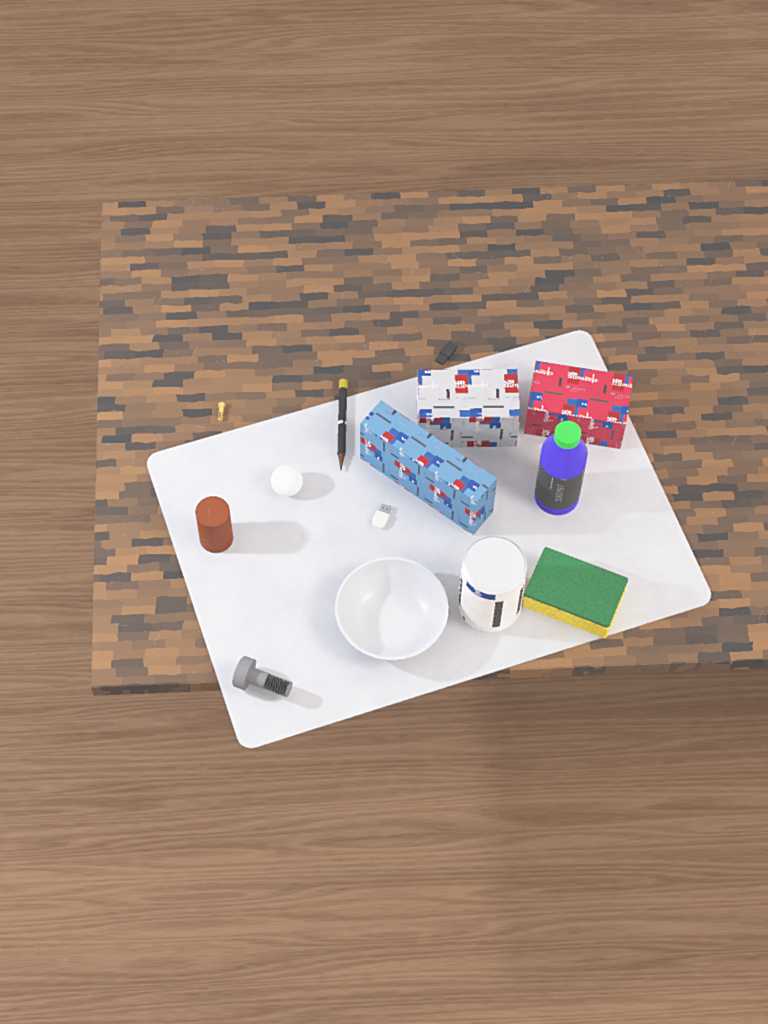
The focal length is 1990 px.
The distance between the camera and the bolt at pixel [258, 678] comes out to 2.27 metres.
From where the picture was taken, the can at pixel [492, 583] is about 2.24 metres away.
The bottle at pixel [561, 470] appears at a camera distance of 2.31 metres.
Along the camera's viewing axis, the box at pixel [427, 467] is 2.34 metres out.
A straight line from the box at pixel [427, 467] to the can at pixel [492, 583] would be 0.18 metres long.
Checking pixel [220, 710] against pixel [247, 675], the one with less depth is pixel [247, 675].
